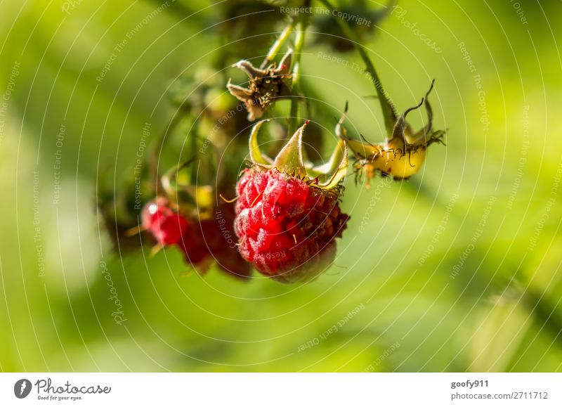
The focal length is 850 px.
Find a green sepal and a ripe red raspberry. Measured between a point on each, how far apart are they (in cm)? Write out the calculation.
Green sepal: pixel (292, 154), depth: about 12.4 cm
Ripe red raspberry: pixel (286, 225), depth: about 12.1 cm
Offset across the image: about 1.0 cm
Depth offset = 12.4 - 12.1 = 0.3 cm
Straight-line distance = sqrt(offset across the image^2 + depth offset^2) = sqrt(1.0^2 + 0.3^2) = 1.0 cm
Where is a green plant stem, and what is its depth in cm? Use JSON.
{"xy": [278, 44], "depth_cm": 12.4}
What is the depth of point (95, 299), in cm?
16.2
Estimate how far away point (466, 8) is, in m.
0.160
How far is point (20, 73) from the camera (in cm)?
15.6
